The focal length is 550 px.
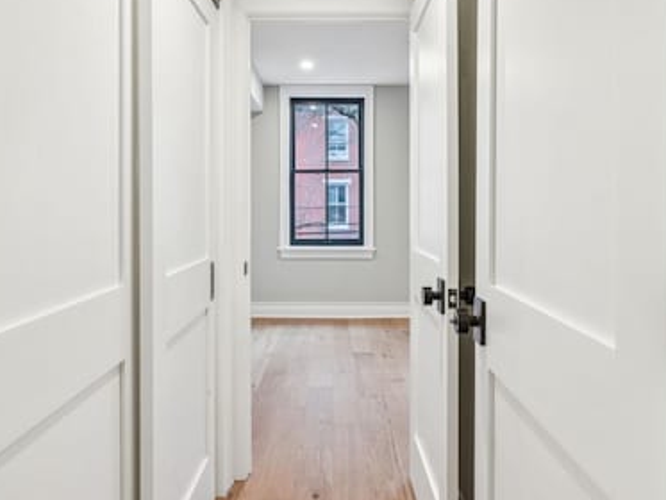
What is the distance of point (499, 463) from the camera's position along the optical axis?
1191 millimetres

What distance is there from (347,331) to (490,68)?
4.40 metres

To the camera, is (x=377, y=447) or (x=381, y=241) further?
(x=381, y=241)

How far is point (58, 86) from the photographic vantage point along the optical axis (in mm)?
1044

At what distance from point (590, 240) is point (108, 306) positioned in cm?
103

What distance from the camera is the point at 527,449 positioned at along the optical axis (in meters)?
1.02

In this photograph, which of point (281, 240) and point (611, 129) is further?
point (281, 240)

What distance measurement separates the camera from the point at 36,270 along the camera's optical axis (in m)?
0.99

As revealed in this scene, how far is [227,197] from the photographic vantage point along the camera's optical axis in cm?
232

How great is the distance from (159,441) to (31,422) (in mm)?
615

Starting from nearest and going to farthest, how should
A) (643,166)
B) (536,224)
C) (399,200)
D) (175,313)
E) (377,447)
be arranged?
(643,166) < (536,224) < (175,313) < (377,447) < (399,200)

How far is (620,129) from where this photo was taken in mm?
659

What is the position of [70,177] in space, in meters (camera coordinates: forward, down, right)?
(1.11, -0.15, -0.52)

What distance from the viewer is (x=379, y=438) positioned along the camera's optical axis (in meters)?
2.90

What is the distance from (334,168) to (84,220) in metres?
4.88

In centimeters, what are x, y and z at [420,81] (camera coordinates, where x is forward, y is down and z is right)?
(211, -66, 34)

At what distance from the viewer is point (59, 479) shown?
110cm

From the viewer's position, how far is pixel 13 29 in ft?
2.92

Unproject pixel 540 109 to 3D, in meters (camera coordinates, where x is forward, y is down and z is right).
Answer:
(0.93, -0.24, 0.36)

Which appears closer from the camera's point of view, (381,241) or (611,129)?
(611,129)

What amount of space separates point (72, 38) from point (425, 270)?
1293mm

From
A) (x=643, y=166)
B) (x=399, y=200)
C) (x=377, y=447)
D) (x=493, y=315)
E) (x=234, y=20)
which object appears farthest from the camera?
(x=399, y=200)

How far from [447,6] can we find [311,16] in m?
1.01
